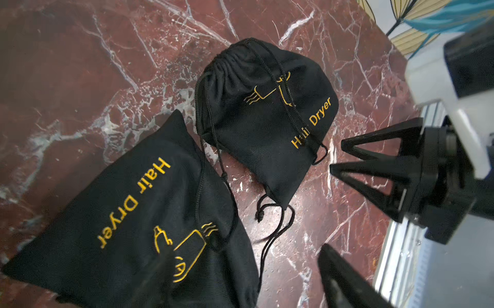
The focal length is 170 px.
> Give the horizontal offset in the image from the fingertips to the smaller black bag at (158, 203). [millimetres]
83 millimetres left
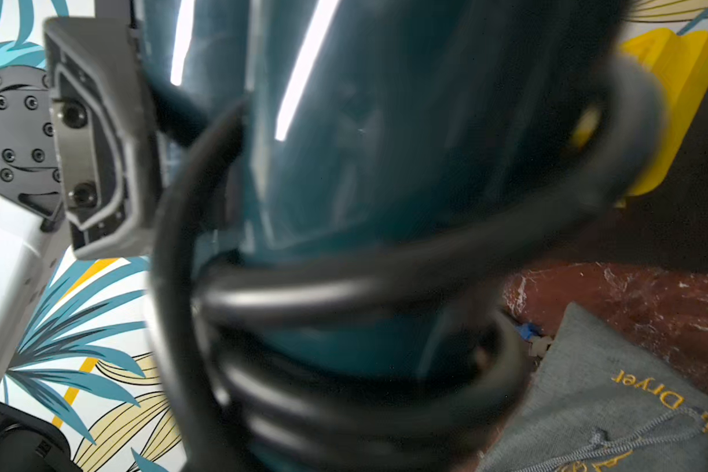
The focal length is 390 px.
> Give the horizontal offset in the image from the fingertips to the grey bag at (626, 471). [millimetres]
219 millimetres right
